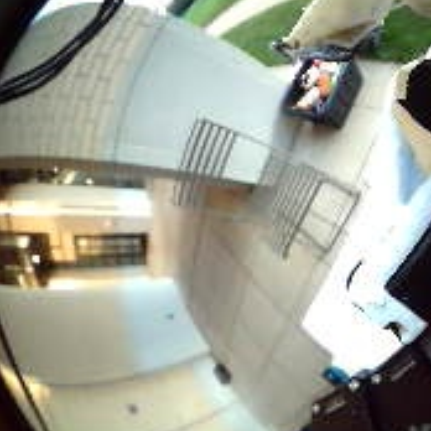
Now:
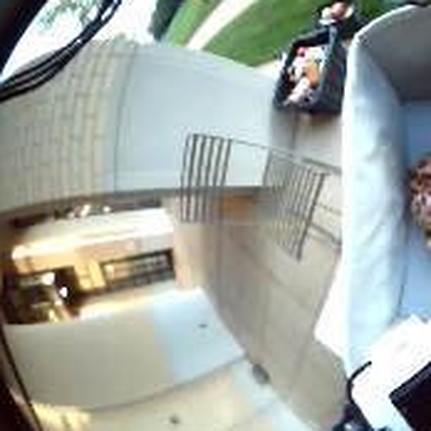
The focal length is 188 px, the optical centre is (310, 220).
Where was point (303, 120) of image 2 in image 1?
[305, 127]
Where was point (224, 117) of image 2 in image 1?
[233, 109]
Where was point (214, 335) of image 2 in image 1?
[180, 328]
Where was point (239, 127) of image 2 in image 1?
[245, 121]
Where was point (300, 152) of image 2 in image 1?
[299, 157]
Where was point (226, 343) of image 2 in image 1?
[192, 337]
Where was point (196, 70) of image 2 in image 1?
[214, 56]
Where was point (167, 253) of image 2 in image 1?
[141, 238]
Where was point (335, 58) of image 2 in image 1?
[347, 75]
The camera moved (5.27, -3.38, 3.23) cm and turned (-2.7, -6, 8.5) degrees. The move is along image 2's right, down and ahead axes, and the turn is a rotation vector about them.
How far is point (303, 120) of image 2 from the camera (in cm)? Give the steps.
Same point in image 1: (305, 127)
Lens distortion: too large to triangulate
Depth ~ 131.3 cm
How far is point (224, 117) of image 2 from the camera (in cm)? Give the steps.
Same point in image 1: (233, 109)
Lens distortion: too large to triangulate
Depth ~ 96.6 cm
